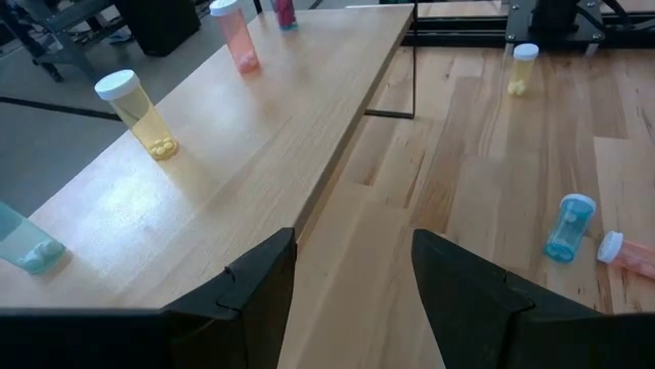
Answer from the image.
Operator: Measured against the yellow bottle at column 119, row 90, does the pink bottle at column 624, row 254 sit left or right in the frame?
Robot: right
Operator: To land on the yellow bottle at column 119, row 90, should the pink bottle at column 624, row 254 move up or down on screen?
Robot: up
